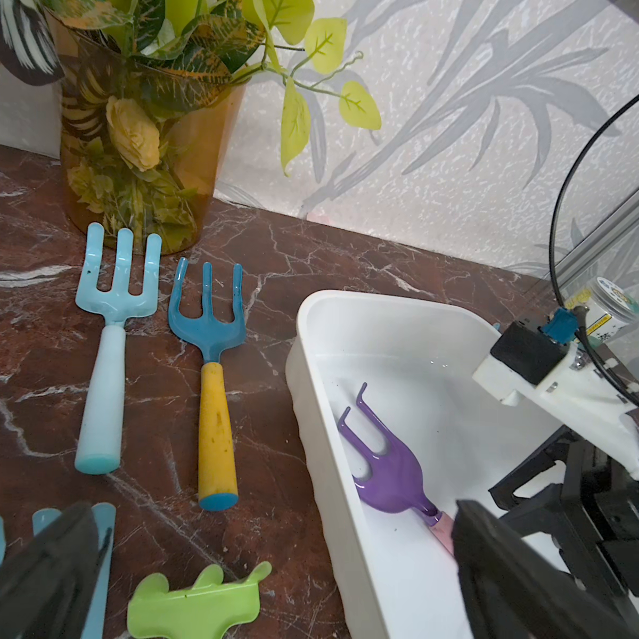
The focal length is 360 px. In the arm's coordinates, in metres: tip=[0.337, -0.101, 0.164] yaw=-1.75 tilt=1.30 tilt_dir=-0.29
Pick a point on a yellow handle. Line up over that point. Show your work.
Yellow handle: pixel (217, 473)
Going straight down, the gripper lands at: (177, 619)
Offset right in the picture ≈ 0.010 m
Offset up in the picture ≈ 0.069 m
Picture right, in the arm's axes = (cos(yaw), sin(yaw)) = (cos(-1.75), sin(-1.75)) = (-0.178, -0.984)
Picture up, in the arm's axes = (-sin(yaw), cos(yaw)) = (0.984, -0.178)
Move = offset right × picture right + offset up × picture up = 0.010 × (-0.178, -0.984) + 0.069 × (0.984, -0.178) = (0.066, -0.022) m
Target = tip + move = (0.337, -0.101) + (0.066, -0.022) = (0.403, -0.123) m
Distance to move = √(0.066² + (-0.022)²) = 0.070 m
Lined up before moving (within 0.02 m)? 0.070 ≥ 0.02, so no
